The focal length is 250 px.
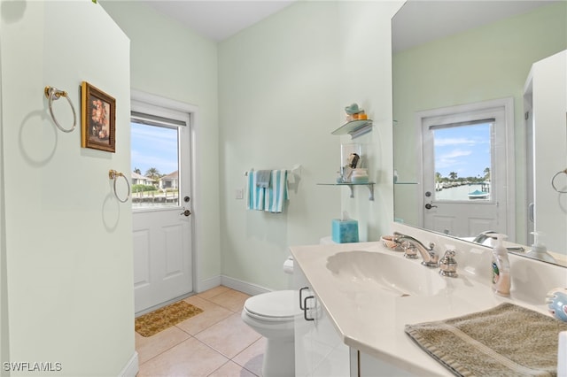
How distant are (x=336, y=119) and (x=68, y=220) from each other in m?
1.77

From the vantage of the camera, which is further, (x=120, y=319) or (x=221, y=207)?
(x=221, y=207)

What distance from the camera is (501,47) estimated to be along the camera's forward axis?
79 cm

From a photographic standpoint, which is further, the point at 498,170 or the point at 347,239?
the point at 347,239

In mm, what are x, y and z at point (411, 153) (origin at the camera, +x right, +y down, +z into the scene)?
(626, -171, 1208)

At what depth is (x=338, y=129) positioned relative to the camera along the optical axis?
172 cm

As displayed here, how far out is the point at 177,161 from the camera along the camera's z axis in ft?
8.56

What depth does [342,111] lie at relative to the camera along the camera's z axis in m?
1.93

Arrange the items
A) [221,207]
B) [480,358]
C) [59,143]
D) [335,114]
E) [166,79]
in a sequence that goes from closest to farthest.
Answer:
[480,358] < [59,143] < [335,114] < [166,79] < [221,207]

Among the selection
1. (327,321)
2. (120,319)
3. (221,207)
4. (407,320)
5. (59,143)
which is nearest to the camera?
(407,320)

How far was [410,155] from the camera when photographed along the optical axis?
3.99 ft

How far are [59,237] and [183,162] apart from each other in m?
1.71

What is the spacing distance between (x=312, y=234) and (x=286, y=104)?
3.93ft

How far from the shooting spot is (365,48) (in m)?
1.58

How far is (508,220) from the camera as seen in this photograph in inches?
31.0

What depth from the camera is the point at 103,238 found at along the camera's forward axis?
1230 mm

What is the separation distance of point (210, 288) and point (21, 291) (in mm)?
2064

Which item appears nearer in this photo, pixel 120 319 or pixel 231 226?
pixel 120 319

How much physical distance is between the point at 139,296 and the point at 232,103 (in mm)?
2112

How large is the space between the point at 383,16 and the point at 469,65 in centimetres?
75

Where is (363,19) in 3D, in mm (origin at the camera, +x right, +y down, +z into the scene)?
(517, -1093, 1593)

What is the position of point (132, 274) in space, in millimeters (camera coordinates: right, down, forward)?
(-916, 524, 1498)

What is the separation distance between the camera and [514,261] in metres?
0.75
